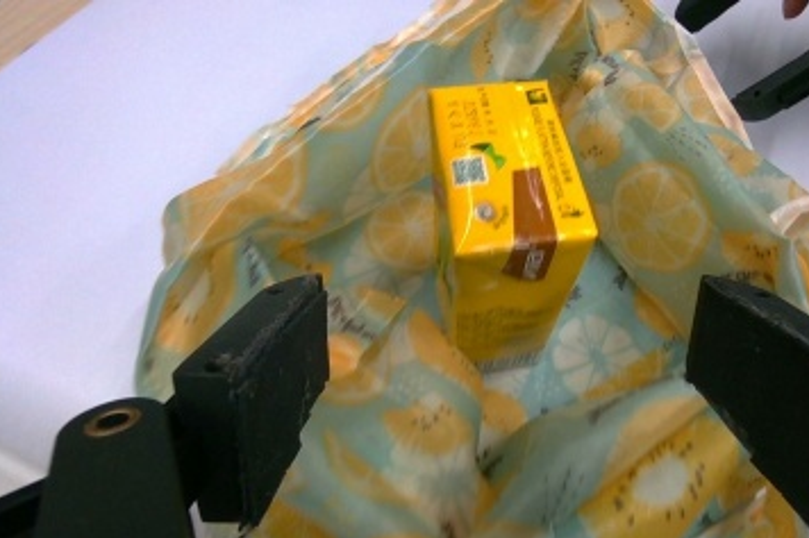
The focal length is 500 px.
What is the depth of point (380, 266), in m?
0.242
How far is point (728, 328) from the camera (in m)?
0.083
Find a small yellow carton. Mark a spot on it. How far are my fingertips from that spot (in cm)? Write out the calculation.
Where the fingertips would meet: at (508, 305), depth ≈ 11.4 cm
Small yellow carton: at (507, 223), depth ≈ 13.2 cm
Ahead = object depth - fingertip depth = 13.2 - 11.4 = 1.8 cm
Right of the fingertips ≈ 0.2 cm
Down from the fingertips ≈ -2.1 cm
Distance = sqrt(ahead^2 + right^2 + down^2) = sqrt(1.8^2 + 0.2^2 + (-2.1)^2) = 2.8 cm
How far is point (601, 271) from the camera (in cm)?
24.5
